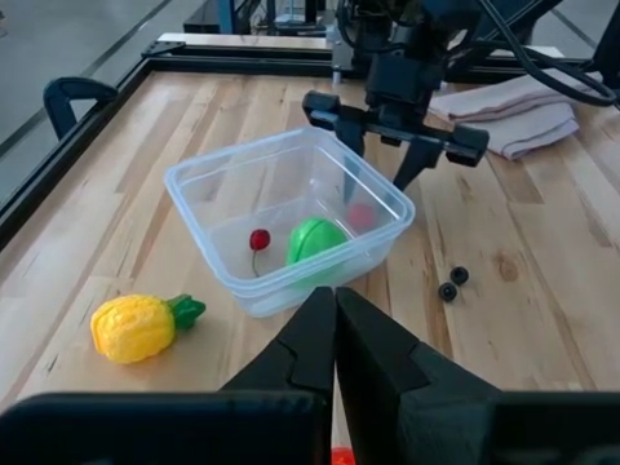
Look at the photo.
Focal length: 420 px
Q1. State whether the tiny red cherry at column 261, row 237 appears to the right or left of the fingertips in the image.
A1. Left.

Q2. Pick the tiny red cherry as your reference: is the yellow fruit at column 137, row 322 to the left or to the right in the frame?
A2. Left.

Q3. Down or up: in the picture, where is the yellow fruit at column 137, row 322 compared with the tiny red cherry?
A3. Down.

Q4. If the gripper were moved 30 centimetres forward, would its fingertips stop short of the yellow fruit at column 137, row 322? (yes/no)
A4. No.

